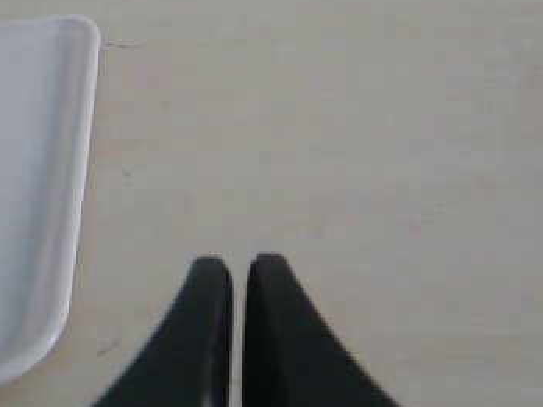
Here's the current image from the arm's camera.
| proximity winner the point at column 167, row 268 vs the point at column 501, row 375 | The point at column 501, row 375. |
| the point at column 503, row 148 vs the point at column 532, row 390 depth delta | 8.7 cm. |
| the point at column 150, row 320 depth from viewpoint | 32.0 cm. |
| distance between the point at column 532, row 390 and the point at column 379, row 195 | 10.8 cm. |
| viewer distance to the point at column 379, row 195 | 35.9 cm. |
